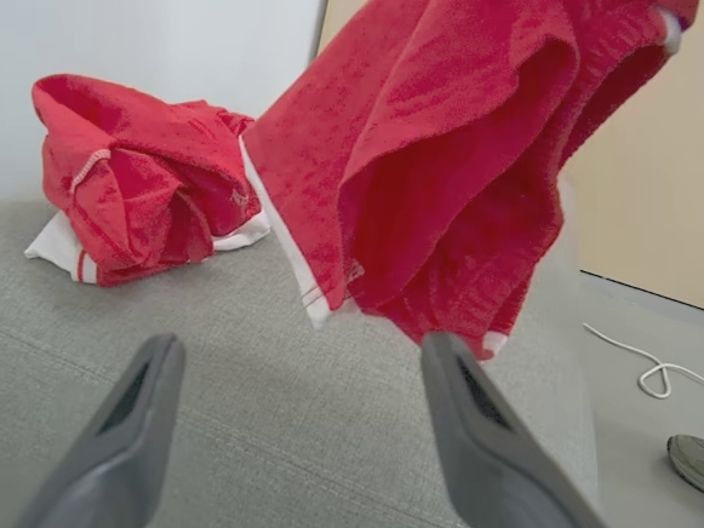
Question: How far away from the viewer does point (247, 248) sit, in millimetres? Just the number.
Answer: 462

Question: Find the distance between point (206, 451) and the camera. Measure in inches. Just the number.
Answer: 13.0

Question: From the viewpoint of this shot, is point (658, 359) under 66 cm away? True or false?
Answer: false

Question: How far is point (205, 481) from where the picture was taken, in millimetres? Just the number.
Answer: 324

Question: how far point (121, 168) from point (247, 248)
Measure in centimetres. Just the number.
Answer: 12.1

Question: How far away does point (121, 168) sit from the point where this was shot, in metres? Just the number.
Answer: 0.374

